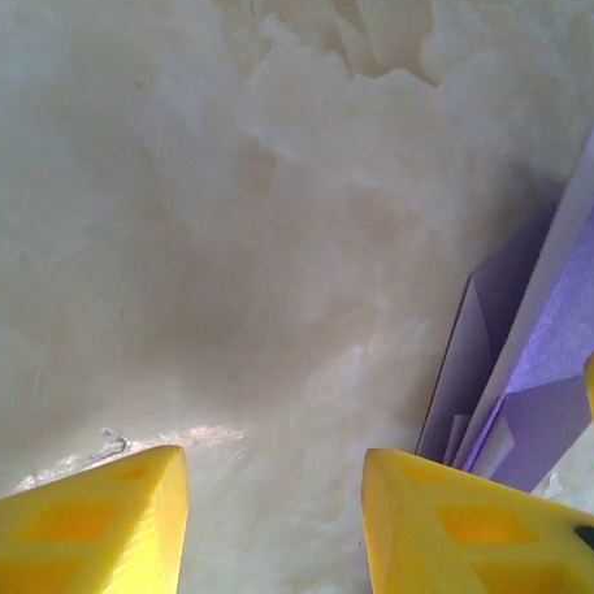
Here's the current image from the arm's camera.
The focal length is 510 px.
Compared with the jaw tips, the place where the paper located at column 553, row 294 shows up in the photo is higher.
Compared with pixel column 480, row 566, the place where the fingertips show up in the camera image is higher.
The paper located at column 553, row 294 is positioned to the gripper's right.
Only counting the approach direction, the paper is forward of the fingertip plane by 12.1 cm.
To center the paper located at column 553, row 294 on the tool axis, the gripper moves 11.6 cm to the right and 2.4 cm down.
